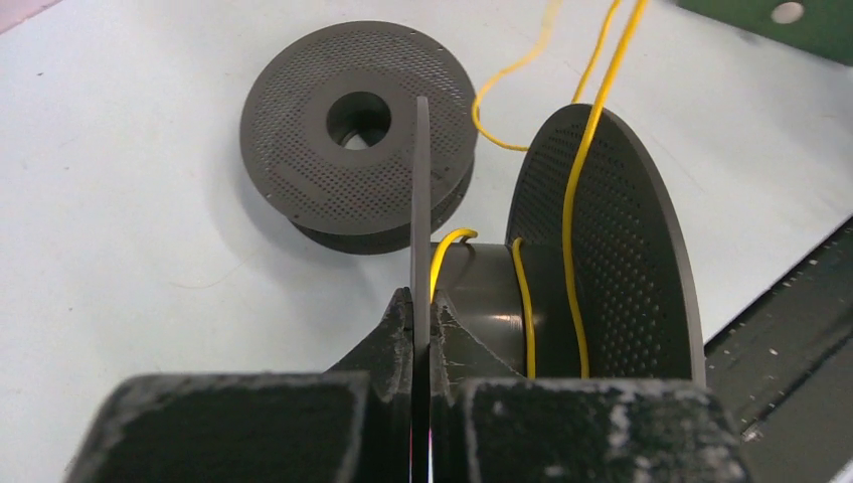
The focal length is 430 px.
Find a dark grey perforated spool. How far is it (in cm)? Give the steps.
Location: (336, 91)
Edges: (240, 143), (475, 132)
Size in pixels = sqrt((475 - 240)^2 + (143 - 132)^2) = 235 px
Physical size ≈ 19.1 cm
Depth = focal length * physical size / size in pixels = 430 * 19.1 / 235 = 34.9 cm
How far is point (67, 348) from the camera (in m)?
0.379
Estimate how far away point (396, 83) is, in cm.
36.4
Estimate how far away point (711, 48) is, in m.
0.437
